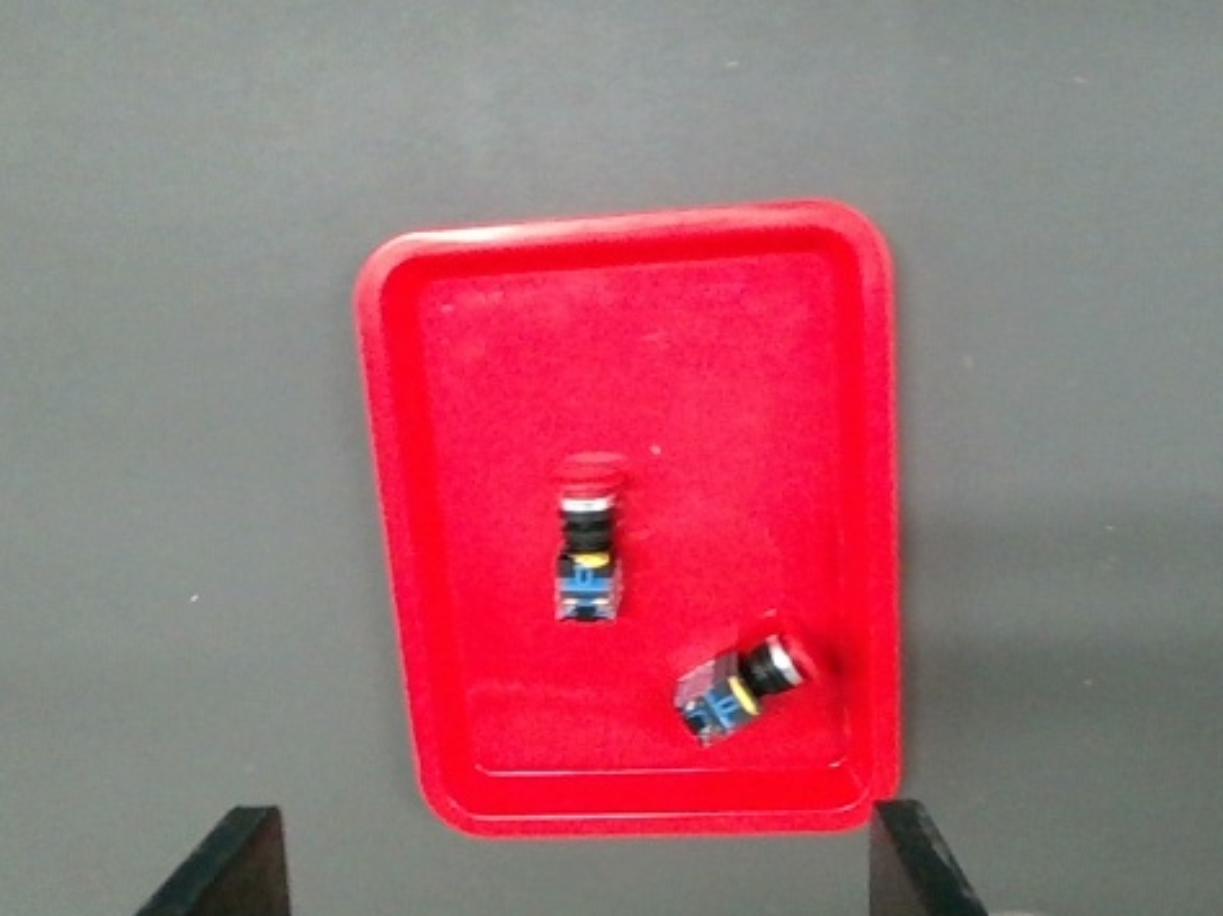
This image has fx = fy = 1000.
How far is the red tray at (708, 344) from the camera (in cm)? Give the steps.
True size ≈ 33.1 cm
Edges: (622, 217), (640, 831)
Size in the image = sqrt((640 - 622)^2 + (831 - 217)^2) = 614 px
Depth = focal length * true size / size in the image = 1000 * 33.1 / 614 = 53.9 cm
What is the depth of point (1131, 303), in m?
0.496
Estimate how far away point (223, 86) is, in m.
0.515
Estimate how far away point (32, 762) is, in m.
0.614
